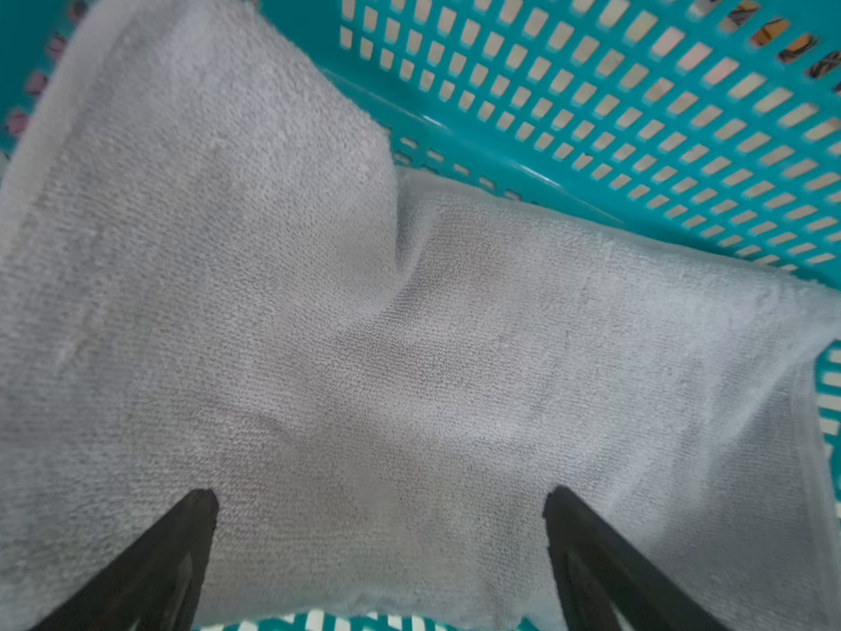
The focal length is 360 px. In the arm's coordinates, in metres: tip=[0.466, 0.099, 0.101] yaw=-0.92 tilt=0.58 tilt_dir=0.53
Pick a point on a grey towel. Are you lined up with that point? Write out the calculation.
Grey towel: at (271, 331)
Spot straight below the gripper: (367, 451)
Gap right in the picture ≈ -0.036 m
Gap up in the picture ≈ 0.046 m
Picture right, in the arm's axes = (cos(yaw), sin(yaw)) = (cos(-0.92), sin(-0.92)) = (0.606, -0.796)
Picture up, in the arm's axes = (-sin(yaw), cos(yaw)) = (0.796, 0.606)
Move = gap right · picture right + gap up · picture up = -0.036 · (0.606, -0.796) + 0.046 · (0.796, 0.606) = (0.015, 0.057) m
New position = tip + move = (0.466, 0.099) + (0.015, 0.057) = (0.481, 0.156) m
Distance to move = √(0.015² + 0.057²) = 0.059 m
Lined up (within 0.02 m)? 0.059 ≥ 0.02, so no
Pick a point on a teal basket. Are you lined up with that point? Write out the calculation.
Teal basket: at (657, 111)
Spot straight below the gripper: (367, 451)
Gap right in the picture ≈ 0.110 m
Gap up in the picture ≈ 0.125 m
Picture right, in the arm's axes = (cos(yaw), sin(yaw)) = (cos(-0.92), sin(-0.92)) = (0.606, -0.796)
Picture up, in the arm's axes = (-sin(yaw), cos(yaw)) = (0.796, 0.606)
Move = gap right · picture right + gap up · picture up = 0.110 · (0.606, -0.796) + 0.125 · (0.796, 0.606) = (0.166, -0.012) m
New position = tip + move = (0.466, 0.099) + (0.166, -0.012) = (0.632, 0.087) m
Distance to move = √(0.166² + (-0.012)²) = 0.166 m
Lined up (within 0.02 m)? 0.166 ≥ 0.02, so no
